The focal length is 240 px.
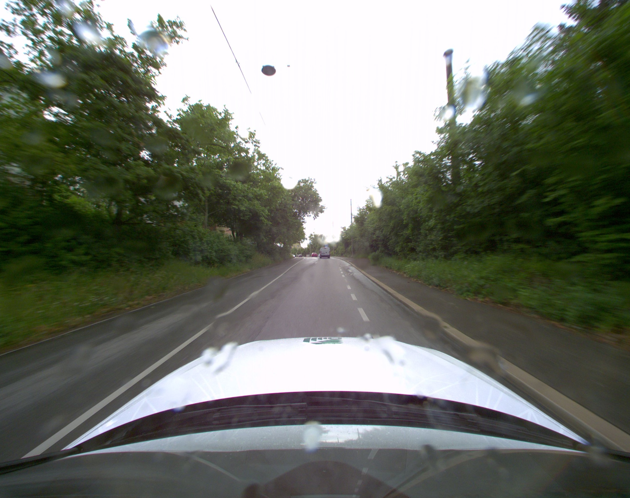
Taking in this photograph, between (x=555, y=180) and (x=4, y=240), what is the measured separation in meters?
13.8

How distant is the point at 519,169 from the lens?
4.92 meters

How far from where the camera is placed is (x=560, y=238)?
5.42m

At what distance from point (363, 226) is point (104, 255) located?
21.2 meters

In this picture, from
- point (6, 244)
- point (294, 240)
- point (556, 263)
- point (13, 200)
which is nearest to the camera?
point (556, 263)

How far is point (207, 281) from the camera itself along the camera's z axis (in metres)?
12.7

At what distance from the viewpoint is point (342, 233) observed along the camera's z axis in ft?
188

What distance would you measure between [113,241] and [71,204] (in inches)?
106

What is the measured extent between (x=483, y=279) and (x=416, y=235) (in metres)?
6.54

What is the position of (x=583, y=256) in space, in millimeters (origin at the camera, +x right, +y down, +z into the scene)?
(4803, 163, 4282)

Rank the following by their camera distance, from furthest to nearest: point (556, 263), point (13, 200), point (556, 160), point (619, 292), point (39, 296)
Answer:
point (13, 200) > point (39, 296) > point (556, 263) > point (556, 160) > point (619, 292)

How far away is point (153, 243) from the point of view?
11.0 meters

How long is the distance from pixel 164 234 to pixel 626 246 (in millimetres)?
16917

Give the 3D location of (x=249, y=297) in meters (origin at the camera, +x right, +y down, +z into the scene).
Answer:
(-2.40, 1.68, 8.11)

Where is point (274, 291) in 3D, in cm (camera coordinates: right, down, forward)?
(-168, 164, 886)

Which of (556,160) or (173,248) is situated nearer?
(556,160)

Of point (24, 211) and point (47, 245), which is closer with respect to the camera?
point (24, 211)

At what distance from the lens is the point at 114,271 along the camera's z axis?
8837 mm

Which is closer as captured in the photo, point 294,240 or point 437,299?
point 437,299

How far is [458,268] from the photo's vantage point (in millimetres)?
7456

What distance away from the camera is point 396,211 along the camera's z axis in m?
14.7

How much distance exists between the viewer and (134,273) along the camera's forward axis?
31.3ft

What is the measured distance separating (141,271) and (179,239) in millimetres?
3742
